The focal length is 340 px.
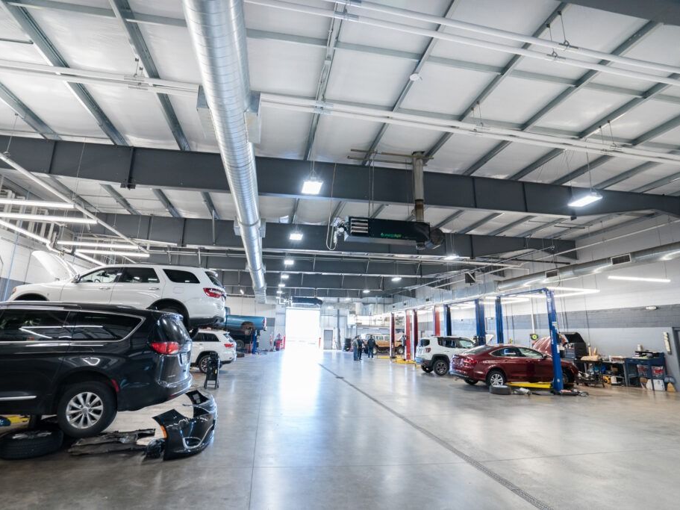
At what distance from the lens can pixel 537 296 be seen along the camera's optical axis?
707 inches

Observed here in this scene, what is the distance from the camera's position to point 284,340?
3591cm

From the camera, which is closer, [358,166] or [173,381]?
[173,381]

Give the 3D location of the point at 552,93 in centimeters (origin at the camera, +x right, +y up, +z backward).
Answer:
(376, 286, -609)

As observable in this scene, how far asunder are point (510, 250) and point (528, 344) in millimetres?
7546

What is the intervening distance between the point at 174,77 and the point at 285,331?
33.1 metres

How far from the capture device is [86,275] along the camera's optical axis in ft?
22.1

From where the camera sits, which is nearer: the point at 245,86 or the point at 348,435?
the point at 245,86

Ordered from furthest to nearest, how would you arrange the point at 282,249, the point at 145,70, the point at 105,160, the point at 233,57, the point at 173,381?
the point at 282,249
the point at 105,160
the point at 145,70
the point at 173,381
the point at 233,57

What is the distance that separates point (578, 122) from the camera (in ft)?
22.5

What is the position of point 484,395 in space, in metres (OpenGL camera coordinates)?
(4.10, -3.98, -9.71)

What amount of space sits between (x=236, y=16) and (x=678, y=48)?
21.0 ft

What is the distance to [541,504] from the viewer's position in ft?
10.4

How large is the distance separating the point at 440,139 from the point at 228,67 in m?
5.02

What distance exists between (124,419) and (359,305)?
2797cm

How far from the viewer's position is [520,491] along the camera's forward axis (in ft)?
11.3

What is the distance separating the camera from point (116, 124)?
7062 mm

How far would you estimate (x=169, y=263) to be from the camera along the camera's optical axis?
55.9 feet

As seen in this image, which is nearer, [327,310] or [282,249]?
[282,249]

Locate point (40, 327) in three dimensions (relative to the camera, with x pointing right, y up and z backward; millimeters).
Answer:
(-3798, -918, -4215)

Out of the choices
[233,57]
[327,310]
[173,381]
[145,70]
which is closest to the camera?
[233,57]

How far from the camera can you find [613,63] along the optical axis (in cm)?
530

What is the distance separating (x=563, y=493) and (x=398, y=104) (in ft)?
19.6
